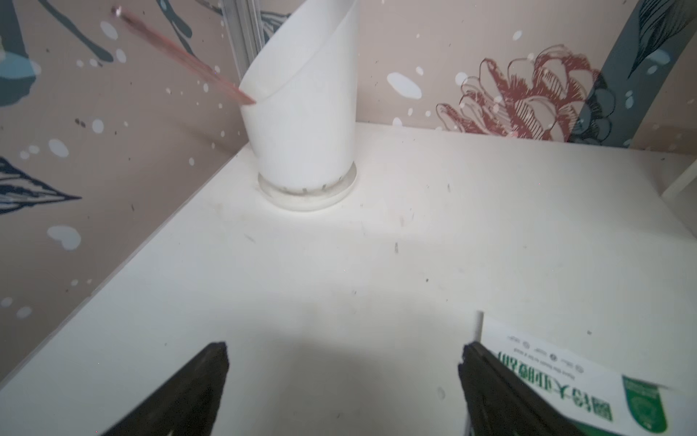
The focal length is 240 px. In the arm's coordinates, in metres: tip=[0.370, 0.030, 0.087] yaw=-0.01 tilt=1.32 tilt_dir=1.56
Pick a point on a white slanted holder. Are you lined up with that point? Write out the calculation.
White slanted holder: pixel (302, 125)
Where the gripper would land, going straight down: (344, 408)
Error right in the picture: about -0.035 m
Error up in the picture: about 0.160 m
Picture right, in the arm's axes = (cos(yaw), sin(yaw)) = (cos(-0.01), sin(-0.01)) = (1.000, -0.010)
Picture up, in the arm's axes = (-sin(yaw), cos(yaw)) = (0.010, 1.000)
Move = error right * picture right + error up * picture up = -0.035 * (1.000, -0.010) + 0.160 * (0.010, 1.000) = (-0.033, 0.160) m
Goal = tip + move = (0.370, 0.030) + (-0.033, 0.160) = (0.337, 0.190) m
Distance to move = sqrt((-0.033)^2 + 0.160^2) = 0.163 m
Lined up (within 0.02 m)? 0.163 >= 0.02, so no
